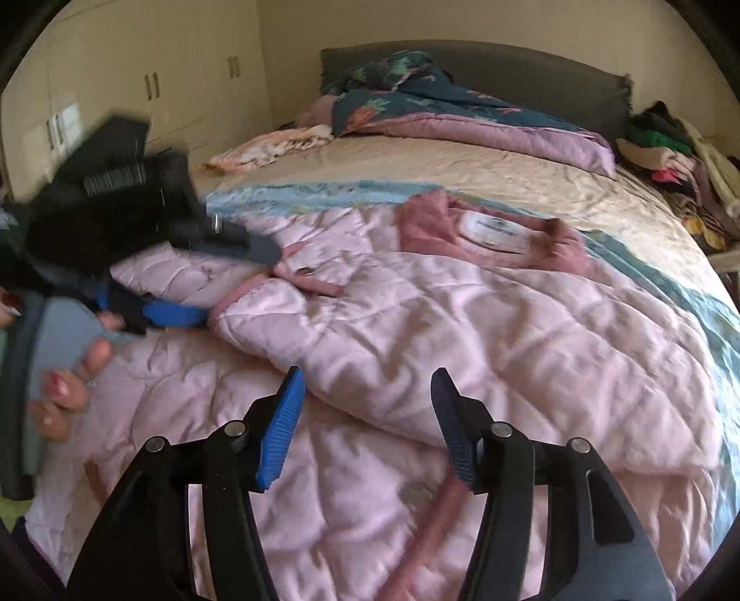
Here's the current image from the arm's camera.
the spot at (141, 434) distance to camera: 5 in.
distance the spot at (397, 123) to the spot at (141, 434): 46 in.
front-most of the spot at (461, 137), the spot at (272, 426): The spot at (272, 426).
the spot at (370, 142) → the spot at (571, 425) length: 41 in.
